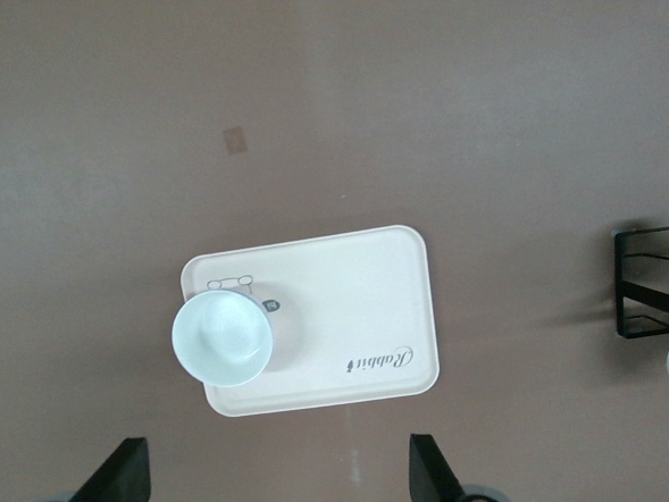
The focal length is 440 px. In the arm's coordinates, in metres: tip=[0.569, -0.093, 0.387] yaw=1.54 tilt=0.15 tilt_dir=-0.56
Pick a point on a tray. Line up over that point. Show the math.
Tray: pixel (346, 295)
Where the gripper would land: (324, 259)
Gap right in the picture ≈ 0.027 m
Gap up in the picture ≈ -0.046 m
Picture right, in the arm's axes = (cos(yaw), sin(yaw)) = (cos(1.54), sin(1.54)) = (0.031, 1.000)
Picture up, in the arm's axes = (-sin(yaw), cos(yaw)) = (-1.000, 0.031)
Move = gap right * picture right + gap up * picture up = 0.027 * (0.031, 1.000) + (-0.046) * (-1.000, 0.031) = (0.047, 0.026) m
New position = tip + move = (0.569, -0.093) + (0.047, 0.026) = (0.616, -0.067) m
Length of the move = sqrt(0.047^2 + 0.026^2) = 0.054 m
Lined up before the move (within 0.02 m)? 0.054 >= 0.02, so no
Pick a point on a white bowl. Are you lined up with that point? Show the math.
White bowl: pixel (220, 329)
Where the gripper would land: (324, 259)
Gap right in the picture ≈ -0.131 m
Gap up in the picture ≈ -0.086 m
Picture right, in the arm's axes = (cos(yaw), sin(yaw)) = (cos(1.54), sin(1.54)) = (0.031, 1.000)
Picture up, in the arm's axes = (-sin(yaw), cos(yaw)) = (-1.000, 0.031)
Move = gap right * picture right + gap up * picture up = -0.131 * (0.031, 1.000) + (-0.086) * (-1.000, 0.031) = (0.082, -0.134) m
New position = tip + move = (0.569, -0.093) + (0.082, -0.134) = (0.651, -0.227) m
Length of the move = sqrt(0.082^2 + (-0.134)^2) = 0.157 m
Lined up (within 0.02 m)? 0.157 >= 0.02, so no
